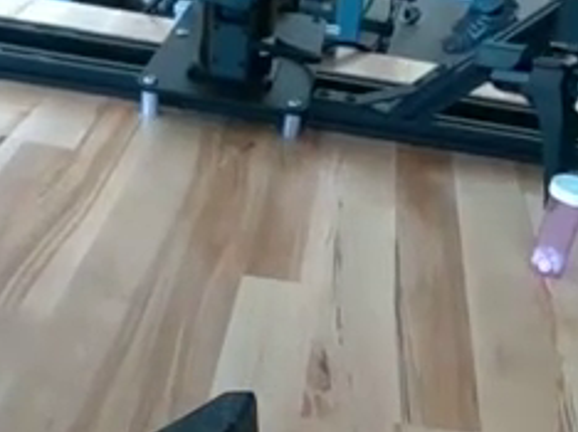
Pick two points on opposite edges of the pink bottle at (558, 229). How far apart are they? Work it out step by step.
Actual size ≈ 6.6 cm
Opposite edges: (543, 275), (576, 177)
Apparent size = sqrt((576 - 543)^2 + (275 - 177)^2) = 103 px
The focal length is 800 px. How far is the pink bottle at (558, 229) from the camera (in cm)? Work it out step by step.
Distance = focal length * actual size / apparent size = 800 * 6.6 / 103 = 51.3 cm
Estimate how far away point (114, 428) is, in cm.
35.4
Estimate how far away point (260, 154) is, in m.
0.577
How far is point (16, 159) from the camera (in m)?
0.513
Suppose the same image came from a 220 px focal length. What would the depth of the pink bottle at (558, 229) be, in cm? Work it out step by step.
Distance = focal length * actual size / apparent size = 220 * 6.6 / 103 = 14.1 cm
